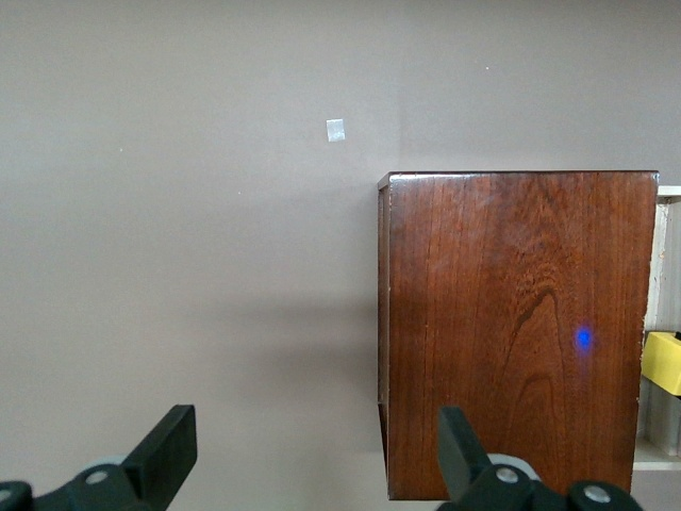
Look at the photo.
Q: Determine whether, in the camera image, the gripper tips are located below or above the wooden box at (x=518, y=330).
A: below
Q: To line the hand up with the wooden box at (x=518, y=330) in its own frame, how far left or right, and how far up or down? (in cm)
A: right: 18cm; down: 3cm
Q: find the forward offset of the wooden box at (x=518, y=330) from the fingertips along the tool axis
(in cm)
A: 24cm
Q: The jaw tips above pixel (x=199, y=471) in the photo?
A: yes
